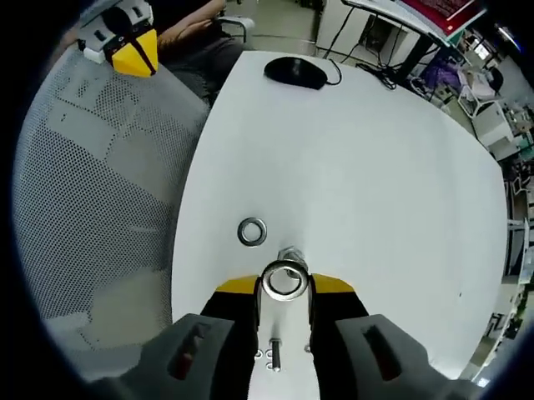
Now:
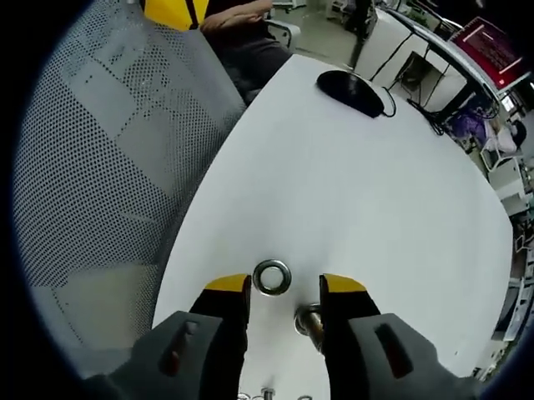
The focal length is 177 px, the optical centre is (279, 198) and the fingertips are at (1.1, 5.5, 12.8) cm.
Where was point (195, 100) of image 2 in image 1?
[165, 114]
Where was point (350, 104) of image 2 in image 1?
[296, 83]
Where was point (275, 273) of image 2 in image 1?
[254, 228]
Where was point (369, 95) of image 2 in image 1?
[312, 71]
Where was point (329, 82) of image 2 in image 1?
[274, 70]
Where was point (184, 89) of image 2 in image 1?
[153, 106]
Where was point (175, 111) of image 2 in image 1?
[150, 127]
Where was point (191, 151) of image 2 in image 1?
[173, 156]
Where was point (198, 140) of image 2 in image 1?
[177, 146]
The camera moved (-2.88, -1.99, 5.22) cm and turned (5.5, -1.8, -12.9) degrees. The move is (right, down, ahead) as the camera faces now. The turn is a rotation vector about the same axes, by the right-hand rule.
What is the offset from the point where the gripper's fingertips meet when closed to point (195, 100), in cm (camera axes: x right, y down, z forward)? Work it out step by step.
In image 1: (165, 114)
Lens distortion: too large to triangulate
Depth ≈ 15.5 cm
Right of the camera ≈ -9.2 cm
Down from the camera ≈ -10.7 cm
From the fingertips = (right, down, depth) - fingertips = (-9.2, -10.7, 15.5) - (1.1, 5.5, 12.8) = (-10.3, -16.2, 2.7) cm
Would the fingertips close on that exact spot? no
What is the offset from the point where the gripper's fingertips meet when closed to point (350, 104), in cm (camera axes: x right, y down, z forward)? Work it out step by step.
In image 1: (296, 83)
Lens distortion: too large to triangulate
Depth ≈ 22.2 cm
Right of the camera ≈ 10.7 cm
Down from the camera ≈ -14.1 cm
From the fingertips = (right, down, depth) - fingertips = (10.7, -14.1, 22.2) - (1.1, 5.5, 12.8) = (9.6, -19.6, 9.4) cm
Would the fingertips close on that exact spot? no
